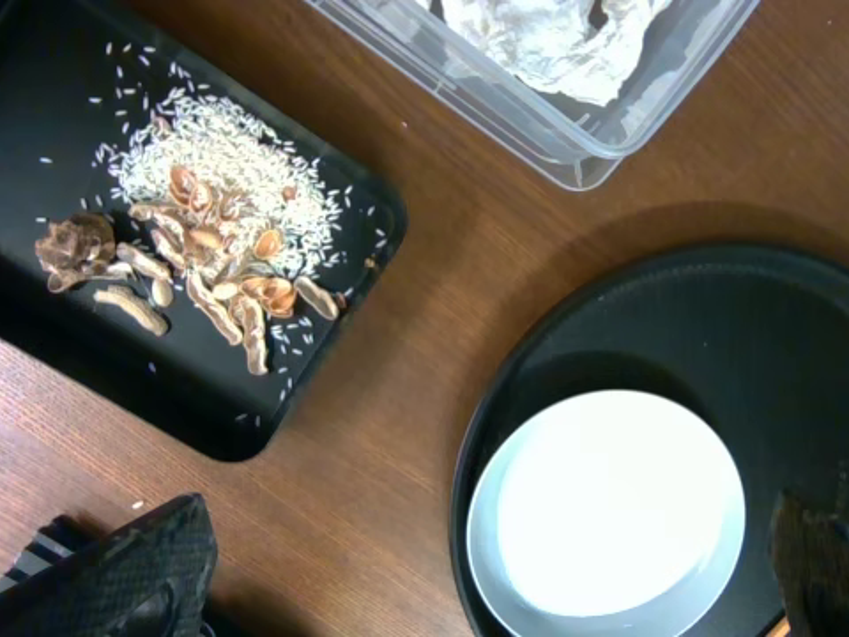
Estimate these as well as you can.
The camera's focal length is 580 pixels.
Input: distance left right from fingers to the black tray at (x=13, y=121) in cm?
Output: I'd say 27.9 cm to the left.
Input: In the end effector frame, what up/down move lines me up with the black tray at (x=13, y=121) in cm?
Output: 3.1 cm up relative to the gripper axis.
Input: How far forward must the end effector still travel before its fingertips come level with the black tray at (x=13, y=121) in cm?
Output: 27.3 cm from the fingertips.
